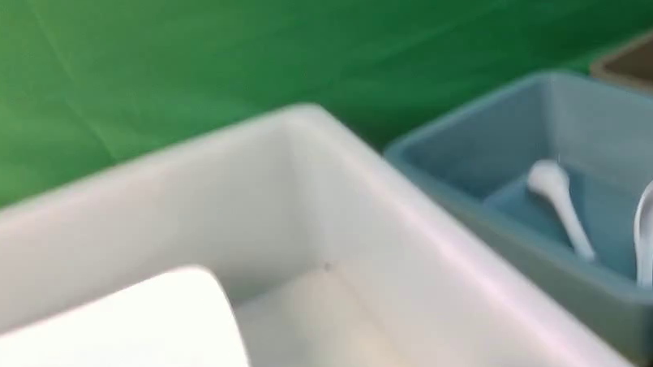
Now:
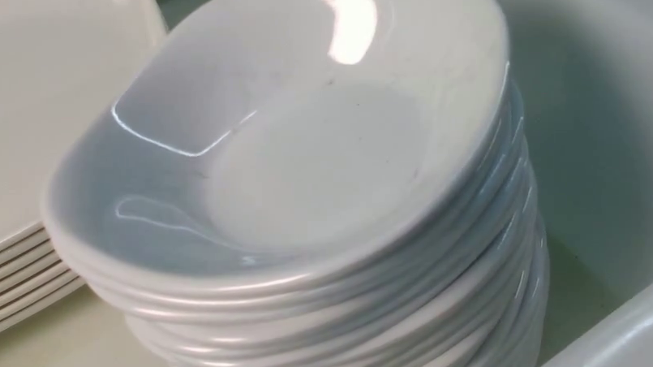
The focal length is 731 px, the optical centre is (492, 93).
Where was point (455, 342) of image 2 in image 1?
out of view
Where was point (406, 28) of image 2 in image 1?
out of view
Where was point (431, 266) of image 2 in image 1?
out of view
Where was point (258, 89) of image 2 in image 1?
out of view
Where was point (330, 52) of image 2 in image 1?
out of view
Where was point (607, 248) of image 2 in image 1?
out of view
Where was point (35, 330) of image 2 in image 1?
out of view
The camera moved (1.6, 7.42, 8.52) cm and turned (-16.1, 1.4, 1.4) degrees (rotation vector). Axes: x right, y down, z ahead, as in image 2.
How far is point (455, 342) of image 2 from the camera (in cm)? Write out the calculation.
Match in image 1: out of view, so can't triangulate
Depth: about 21.2 cm
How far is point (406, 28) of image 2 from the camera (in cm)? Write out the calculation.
Match in image 1: out of view, so can't triangulate
Depth: about 24.0 cm
